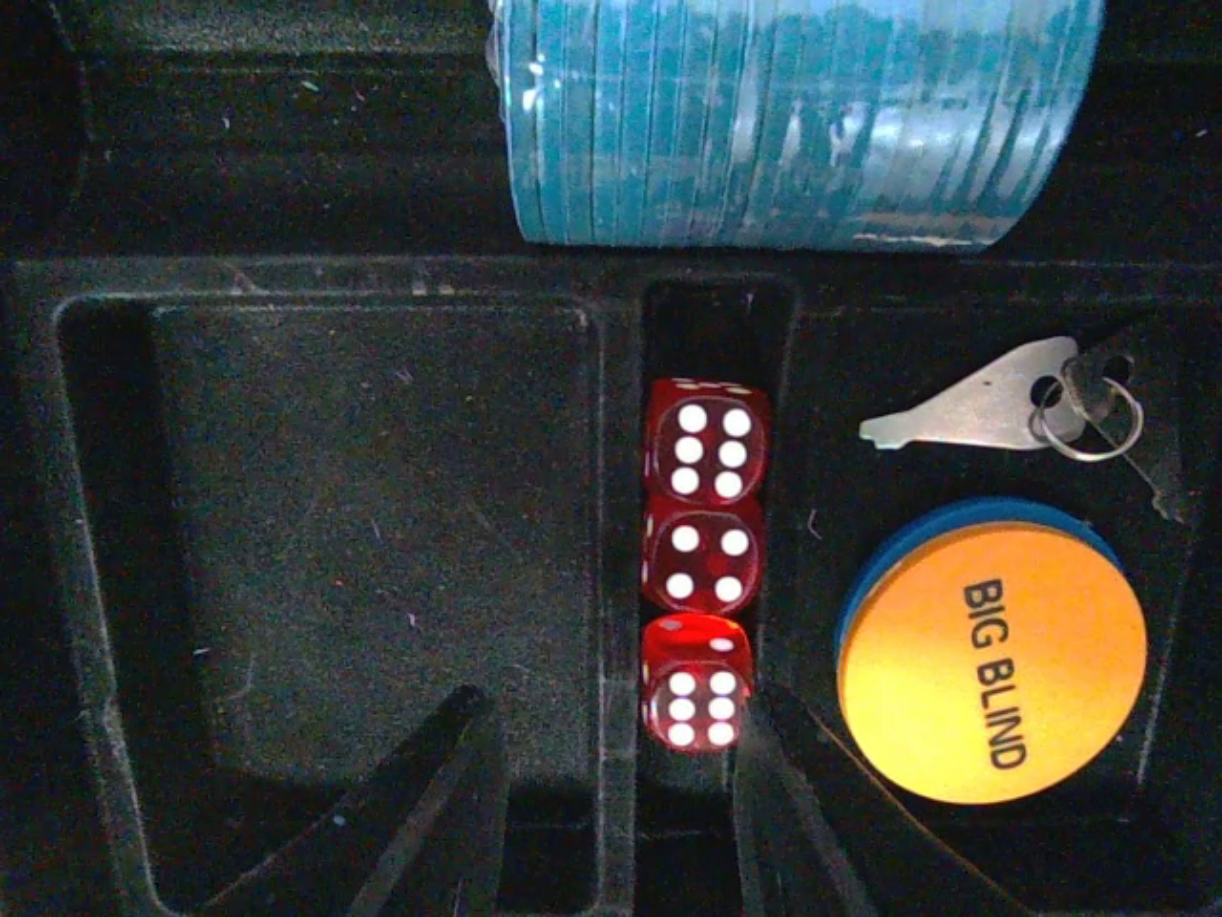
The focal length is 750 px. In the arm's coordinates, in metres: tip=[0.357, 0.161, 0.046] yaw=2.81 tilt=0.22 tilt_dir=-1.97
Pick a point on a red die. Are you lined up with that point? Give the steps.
Red die: pixel (694, 654)
Spot straight below the gripper: (619, 656)
Error right in the image: about 0.011 m
Error up in the image: about 0.002 m
Image right, in the arm's axes = (cos(yaw), sin(yaw)) = (cos(2.81), sin(2.81)) = (-0.946, 0.326)
Image up, in the arm's axes = (-sin(yaw), cos(yaw)) = (-0.326, -0.946)
Move = error right * image right + error up * image up = 0.011 * (-0.946, 0.326) + 0.002 * (-0.326, -0.946) = (-0.011, 0.002) m
New position = tip + move = (0.357, 0.161) + (-0.011, 0.002) = (0.346, 0.163) m
Distance to move = sqrt((-0.011)^2 + 0.002^2) = 0.011 m
Lined up (within 0.02 m)? 0.011 < 0.02, so yes
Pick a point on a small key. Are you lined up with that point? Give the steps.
Small key: pixel (986, 409)
Spot straight below the gripper: (619, 656)
Error right in the image: about 0.057 m
Error up in the image: about 0.035 m
Image right, in the arm's axes = (cos(yaw), sin(yaw)) = (cos(2.81), sin(2.81)) = (-0.946, 0.326)
Image up, in the arm's axes = (-sin(yaw), cos(yaw)) = (-0.326, -0.946)
Move = error right * image right + error up * image up = 0.057 * (-0.946, 0.326) + 0.035 * (-0.326, -0.946) = (-0.065, -0.015) m
New position = tip + move = (0.357, 0.161) + (-0.065, -0.015) = (0.292, 0.146) m
Distance to move = sqrt((-0.065)^2 + (-0.015)^2) = 0.067 m
Lined up (within 0.02 m)? 0.067 >= 0.02, so no
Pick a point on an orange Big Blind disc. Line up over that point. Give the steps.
Orange Big Blind disc: pixel (995, 650)
Spot straight below the gripper: (619, 656)
Error right in the image: about 0.060 m
Error up in the image: about -0.003 m
Image right, in the arm's axes = (cos(yaw), sin(yaw)) = (cos(2.81), sin(2.81)) = (-0.946, 0.326)
Image up, in the arm's axes = (-sin(yaw), cos(yaw)) = (-0.326, -0.946)
Move = error right * image right + error up * image up = 0.060 * (-0.946, 0.326) + (-0.003) * (-0.326, -0.946) = (-0.056, 0.022) m
New position = tip + move = (0.357, 0.161) + (-0.056, 0.022) = (0.301, 0.183) m
Distance to move = sqrt((-0.056)^2 + 0.022^2) = 0.060 m
Already lined up (within 0.02 m)? 0.060 >= 0.02, so no
